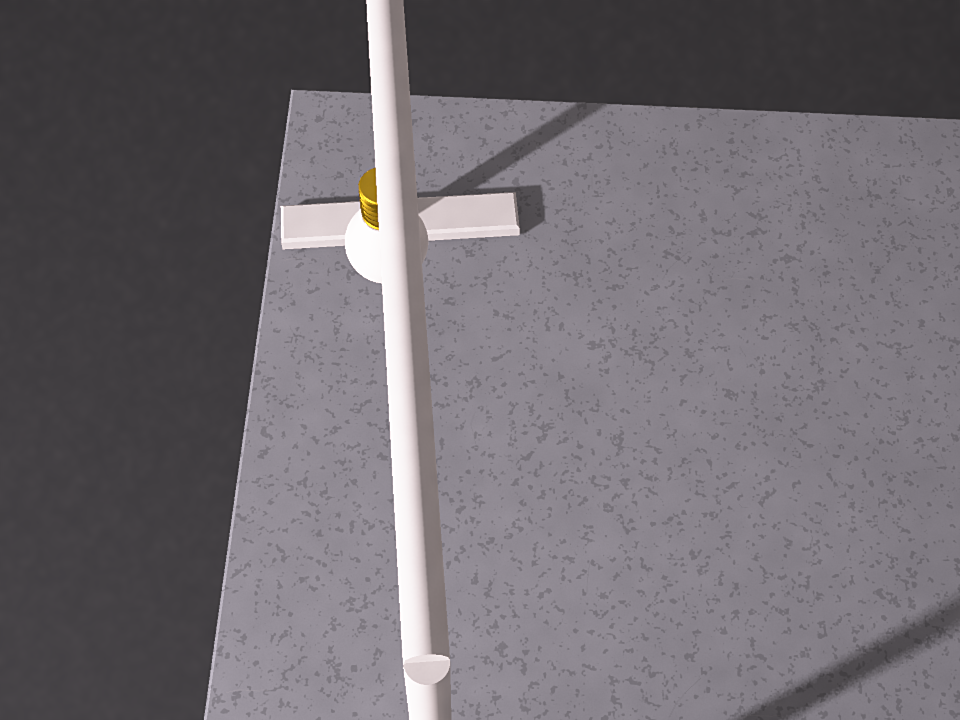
sensor-to-pixel (173,196) distance	84.0 inches
pixel (440,701)-pixel (377,662) closer to camera	pixel (440,701)
pixel (440,701) / pixel (580,9) distance	79.1 inches
viewer distance to pixel (454,210)	38.5 inches
less depth (pixel (283,218) vs pixel (0,202))	pixel (283,218)
